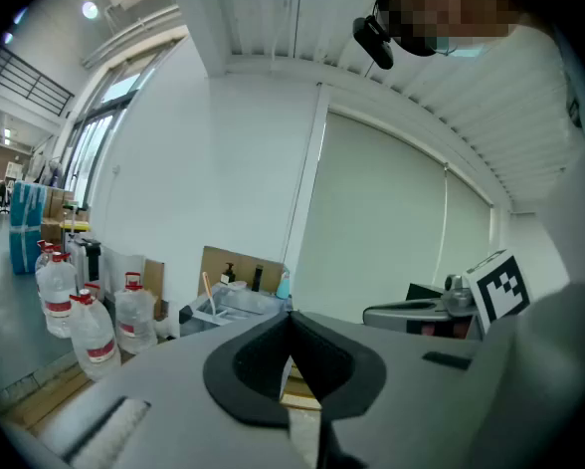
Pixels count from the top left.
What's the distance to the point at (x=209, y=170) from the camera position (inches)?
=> 38.1
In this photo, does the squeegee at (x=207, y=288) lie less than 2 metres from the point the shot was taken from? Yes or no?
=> yes
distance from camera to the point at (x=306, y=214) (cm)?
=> 101.5
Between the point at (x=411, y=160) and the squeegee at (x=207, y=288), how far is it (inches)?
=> 81.3
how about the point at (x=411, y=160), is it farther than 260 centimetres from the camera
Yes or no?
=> no
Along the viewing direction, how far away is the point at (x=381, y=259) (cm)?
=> 121.9
